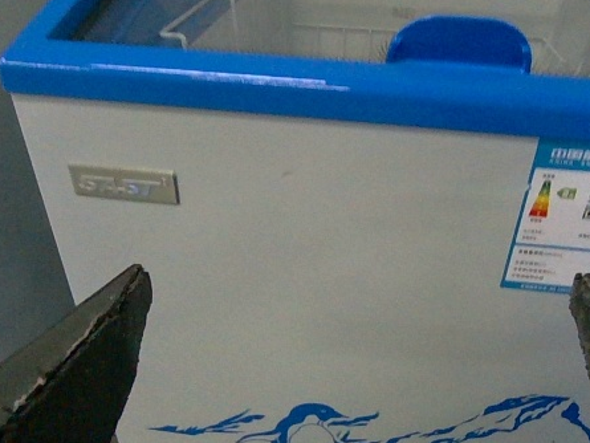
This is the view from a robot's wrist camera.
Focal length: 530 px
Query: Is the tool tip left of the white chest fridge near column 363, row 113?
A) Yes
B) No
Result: A
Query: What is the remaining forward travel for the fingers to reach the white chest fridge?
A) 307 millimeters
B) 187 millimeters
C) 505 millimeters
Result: B
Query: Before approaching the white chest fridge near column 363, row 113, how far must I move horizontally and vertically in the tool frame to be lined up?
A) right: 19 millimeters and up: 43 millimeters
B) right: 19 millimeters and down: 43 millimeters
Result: B
